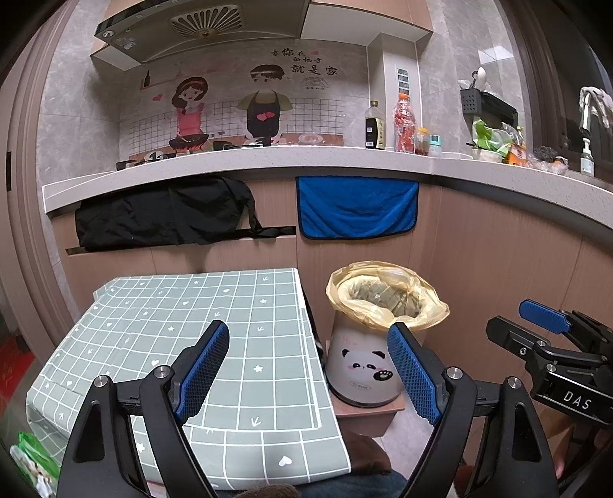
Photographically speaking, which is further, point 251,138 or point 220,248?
point 251,138

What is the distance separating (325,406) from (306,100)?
1210 mm

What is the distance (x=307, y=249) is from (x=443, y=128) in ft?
2.582

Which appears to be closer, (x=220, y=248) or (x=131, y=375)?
(x=131, y=375)

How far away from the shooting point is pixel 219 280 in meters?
0.607

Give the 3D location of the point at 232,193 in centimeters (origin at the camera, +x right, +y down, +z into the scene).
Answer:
(-18.8, -16.5, 55.8)

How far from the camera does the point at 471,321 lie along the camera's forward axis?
0.492 meters

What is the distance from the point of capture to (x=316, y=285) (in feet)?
2.326

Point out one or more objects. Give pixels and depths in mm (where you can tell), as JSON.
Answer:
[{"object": "low wooden block", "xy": [367, 414], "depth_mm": 523}, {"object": "green-and-white wrapper", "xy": [31, 463]}, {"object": "small worktop", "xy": [152, 329], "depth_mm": 403}, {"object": "white trash bin", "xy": [364, 368], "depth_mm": 471}, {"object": "long kitchen counter", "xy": [267, 160], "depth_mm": 538}, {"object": "blue towel", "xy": [357, 206], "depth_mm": 626}]

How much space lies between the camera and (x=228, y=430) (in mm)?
231

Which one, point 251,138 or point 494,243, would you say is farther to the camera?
point 251,138

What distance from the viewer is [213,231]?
591 millimetres

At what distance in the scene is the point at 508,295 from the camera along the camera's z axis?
1.217 ft

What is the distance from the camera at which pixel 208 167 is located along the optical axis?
521 millimetres

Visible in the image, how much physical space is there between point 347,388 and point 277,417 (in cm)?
31.9

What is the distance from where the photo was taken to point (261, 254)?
0.651m

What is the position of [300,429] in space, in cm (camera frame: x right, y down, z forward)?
(-0.8, 21.6, 24.3)

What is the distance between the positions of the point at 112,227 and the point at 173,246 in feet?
0.749
